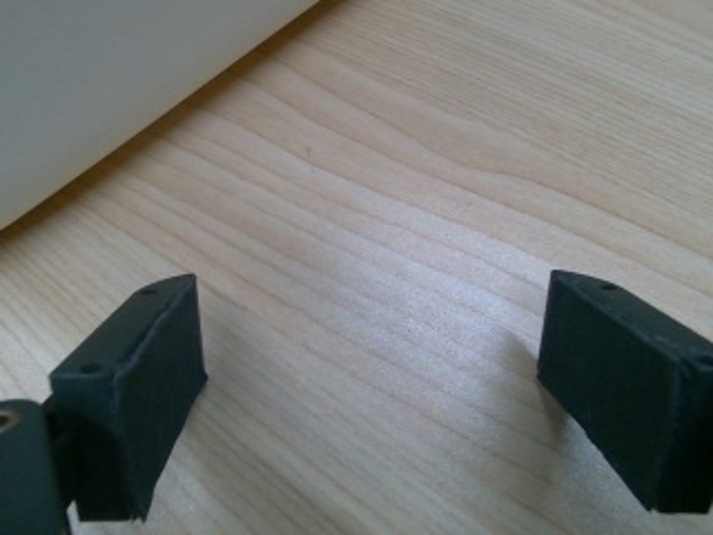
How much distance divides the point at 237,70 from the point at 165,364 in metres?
0.118

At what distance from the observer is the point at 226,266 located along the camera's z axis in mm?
122

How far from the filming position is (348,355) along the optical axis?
0.367 feet

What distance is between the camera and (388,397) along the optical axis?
4.24 inches

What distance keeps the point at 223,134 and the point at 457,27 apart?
0.094 meters

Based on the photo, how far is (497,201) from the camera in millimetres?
137

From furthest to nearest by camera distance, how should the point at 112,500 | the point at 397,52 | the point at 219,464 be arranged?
1. the point at 397,52
2. the point at 219,464
3. the point at 112,500

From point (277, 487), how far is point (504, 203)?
9.3 centimetres

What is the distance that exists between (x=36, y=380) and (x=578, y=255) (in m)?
0.135

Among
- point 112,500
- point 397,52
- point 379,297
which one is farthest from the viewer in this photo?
point 397,52

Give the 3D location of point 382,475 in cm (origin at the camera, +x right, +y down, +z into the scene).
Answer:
(0.5, 4.3, 10.0)

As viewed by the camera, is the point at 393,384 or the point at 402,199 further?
the point at 402,199

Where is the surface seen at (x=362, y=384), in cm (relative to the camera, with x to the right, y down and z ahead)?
(0.1, 2.6, 10.9)

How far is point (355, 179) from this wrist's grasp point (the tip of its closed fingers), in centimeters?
4.1

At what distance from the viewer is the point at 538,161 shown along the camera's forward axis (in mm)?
145

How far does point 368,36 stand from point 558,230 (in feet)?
0.311

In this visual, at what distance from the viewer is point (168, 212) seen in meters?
0.129

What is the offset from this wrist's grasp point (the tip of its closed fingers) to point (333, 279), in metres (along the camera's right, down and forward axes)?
(-0.009, -0.003, 0.009)

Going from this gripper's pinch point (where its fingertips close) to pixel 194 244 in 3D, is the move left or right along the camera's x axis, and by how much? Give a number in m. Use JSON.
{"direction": "left", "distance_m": 0.045}

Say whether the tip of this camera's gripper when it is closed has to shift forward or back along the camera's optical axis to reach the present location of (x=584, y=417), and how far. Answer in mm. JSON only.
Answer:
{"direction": "back", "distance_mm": 32}

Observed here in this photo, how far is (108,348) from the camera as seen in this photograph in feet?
0.213

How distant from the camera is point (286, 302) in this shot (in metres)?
0.118

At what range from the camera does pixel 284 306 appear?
11.7 cm

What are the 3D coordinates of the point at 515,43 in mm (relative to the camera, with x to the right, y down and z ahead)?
(56, -78, 172)

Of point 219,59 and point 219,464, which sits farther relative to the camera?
point 219,59

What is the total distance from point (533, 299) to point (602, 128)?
6.8 cm

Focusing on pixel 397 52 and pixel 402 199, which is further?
pixel 397 52
